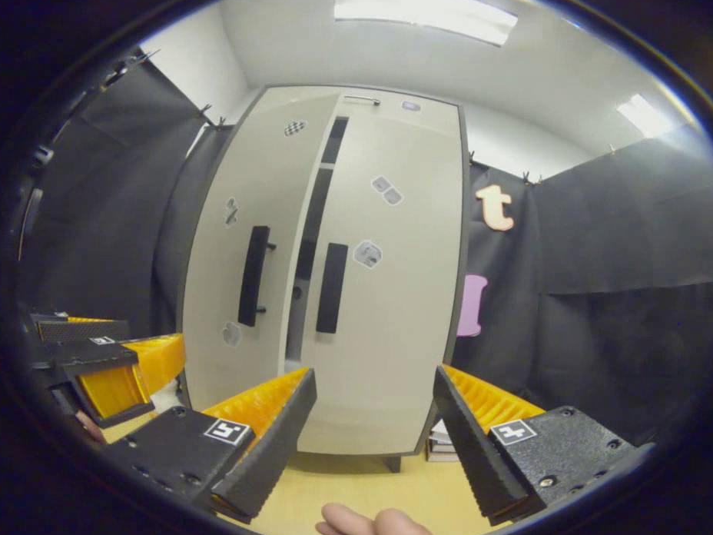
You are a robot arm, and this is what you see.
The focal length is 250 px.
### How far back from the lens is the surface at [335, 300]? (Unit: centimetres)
36.7 cm

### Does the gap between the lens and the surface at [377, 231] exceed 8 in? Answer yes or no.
Yes

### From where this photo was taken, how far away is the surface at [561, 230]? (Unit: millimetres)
852 mm

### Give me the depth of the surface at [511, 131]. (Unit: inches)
44.8 in

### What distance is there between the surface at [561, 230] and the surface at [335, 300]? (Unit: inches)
44.7 in

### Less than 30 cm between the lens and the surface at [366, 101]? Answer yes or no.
No

